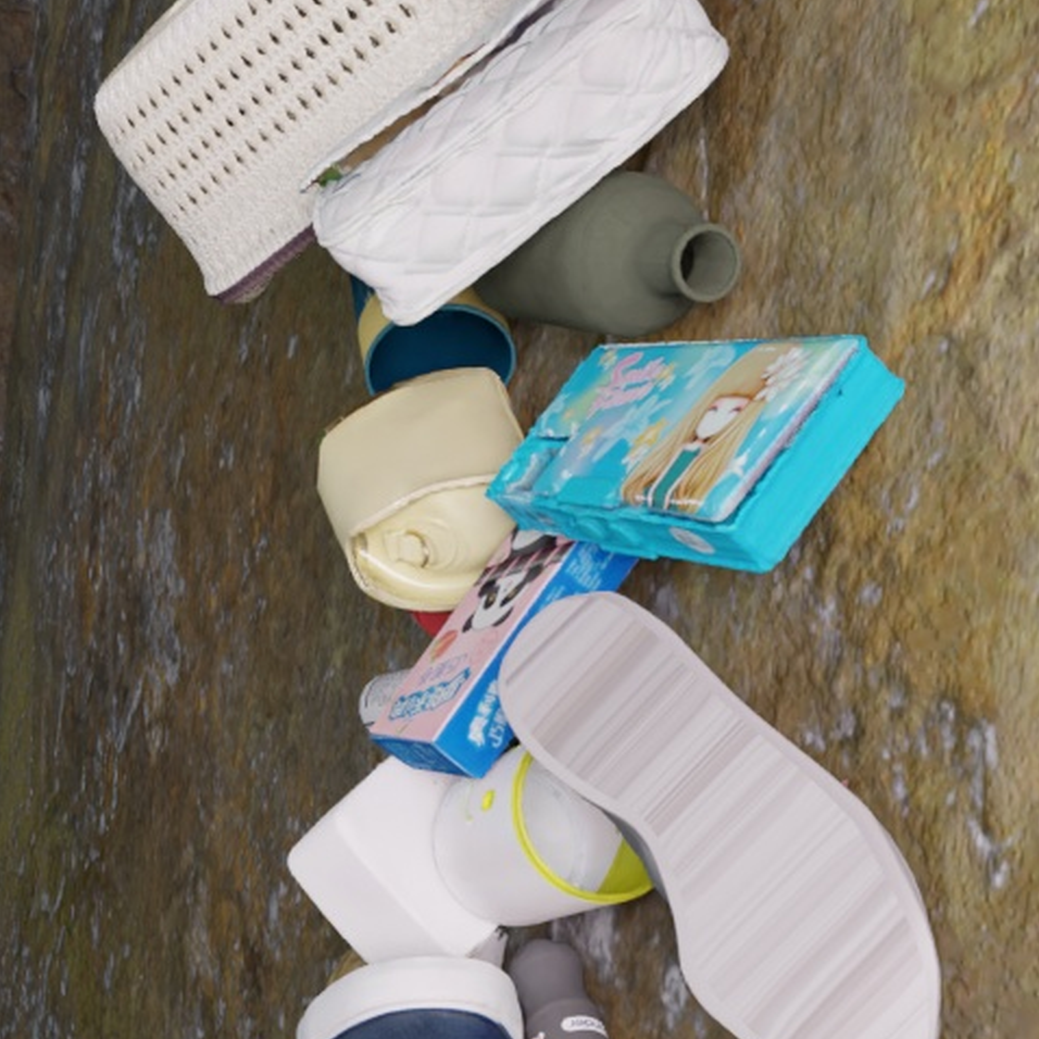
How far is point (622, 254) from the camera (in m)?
0.865
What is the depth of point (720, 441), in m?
0.803
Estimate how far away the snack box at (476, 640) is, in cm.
92.6
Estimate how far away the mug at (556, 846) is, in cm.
90.2
